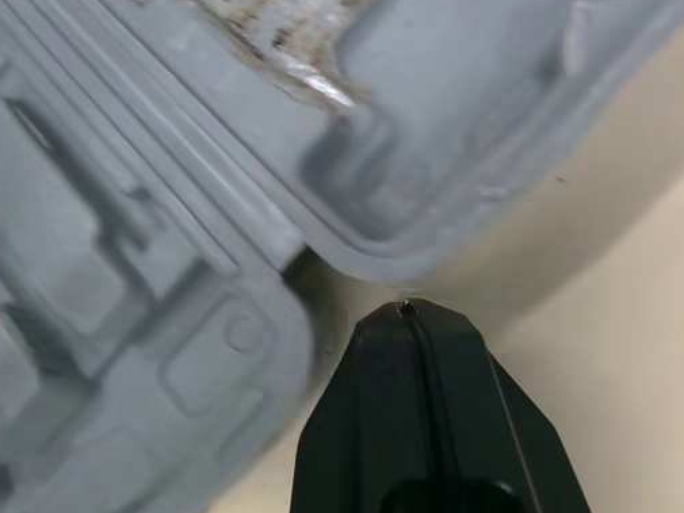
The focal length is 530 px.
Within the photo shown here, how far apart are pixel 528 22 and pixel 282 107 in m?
0.048

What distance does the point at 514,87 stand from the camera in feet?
0.312

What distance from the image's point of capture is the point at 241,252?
0.096 meters

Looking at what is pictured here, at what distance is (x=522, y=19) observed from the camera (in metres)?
0.098

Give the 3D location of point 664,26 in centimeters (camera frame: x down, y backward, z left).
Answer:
(-3.5, -8.0, -4.9)

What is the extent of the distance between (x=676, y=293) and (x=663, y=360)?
0.012 metres

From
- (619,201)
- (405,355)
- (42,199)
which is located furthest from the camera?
(42,199)

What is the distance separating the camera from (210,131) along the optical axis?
10.7 centimetres

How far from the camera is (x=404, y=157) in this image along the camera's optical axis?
0.100 m

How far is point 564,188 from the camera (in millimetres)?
96

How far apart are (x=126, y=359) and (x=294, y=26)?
0.257ft

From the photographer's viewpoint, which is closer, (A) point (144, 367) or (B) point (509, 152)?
(B) point (509, 152)

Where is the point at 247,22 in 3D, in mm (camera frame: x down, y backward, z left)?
(-50, -115, 20)

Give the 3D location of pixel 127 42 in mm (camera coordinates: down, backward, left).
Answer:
(-46, -117, 46)

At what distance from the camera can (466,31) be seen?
3.98 inches

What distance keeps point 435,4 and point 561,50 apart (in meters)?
0.028

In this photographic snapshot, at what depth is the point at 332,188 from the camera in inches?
3.96

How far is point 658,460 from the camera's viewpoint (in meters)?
0.086

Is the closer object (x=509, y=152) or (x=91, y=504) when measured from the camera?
(x=509, y=152)

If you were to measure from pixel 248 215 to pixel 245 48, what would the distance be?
0.039 meters

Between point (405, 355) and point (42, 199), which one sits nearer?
point (405, 355)

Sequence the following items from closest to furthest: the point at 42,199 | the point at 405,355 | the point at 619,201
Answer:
the point at 405,355
the point at 619,201
the point at 42,199

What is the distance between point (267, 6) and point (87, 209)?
0.188 feet
